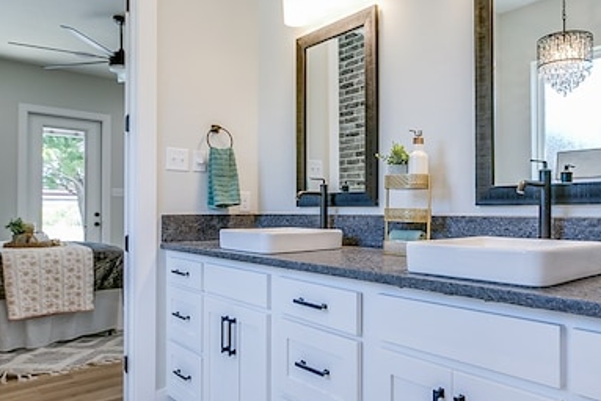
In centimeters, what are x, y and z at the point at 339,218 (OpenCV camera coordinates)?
(19, 8, 221)

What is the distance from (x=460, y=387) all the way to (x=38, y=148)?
20.4 feet

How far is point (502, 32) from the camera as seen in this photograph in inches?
61.6

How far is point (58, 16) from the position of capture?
467cm

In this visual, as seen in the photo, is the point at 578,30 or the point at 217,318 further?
the point at 217,318

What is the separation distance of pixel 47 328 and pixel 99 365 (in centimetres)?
76

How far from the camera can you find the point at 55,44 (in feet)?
17.8

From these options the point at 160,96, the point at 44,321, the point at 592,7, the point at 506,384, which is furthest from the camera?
the point at 44,321

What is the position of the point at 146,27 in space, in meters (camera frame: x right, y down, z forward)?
(-0.69, -0.80, 2.42)

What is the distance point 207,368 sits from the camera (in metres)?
2.03

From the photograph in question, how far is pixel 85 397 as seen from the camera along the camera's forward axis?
9.12ft

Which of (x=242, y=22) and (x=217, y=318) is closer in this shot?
(x=217, y=318)

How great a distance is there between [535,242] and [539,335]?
51 cm

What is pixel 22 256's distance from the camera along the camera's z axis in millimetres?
3746

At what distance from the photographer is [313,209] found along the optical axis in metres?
2.39

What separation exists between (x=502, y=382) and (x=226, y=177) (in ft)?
6.17

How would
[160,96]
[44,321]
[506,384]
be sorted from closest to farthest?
1. [506,384]
2. [160,96]
3. [44,321]

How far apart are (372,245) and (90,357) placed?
7.74 feet

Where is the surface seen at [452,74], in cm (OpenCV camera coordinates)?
(56, -46, 173)

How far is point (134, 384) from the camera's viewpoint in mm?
2388

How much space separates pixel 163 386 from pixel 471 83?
1954 mm

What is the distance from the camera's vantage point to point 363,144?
2.13 m
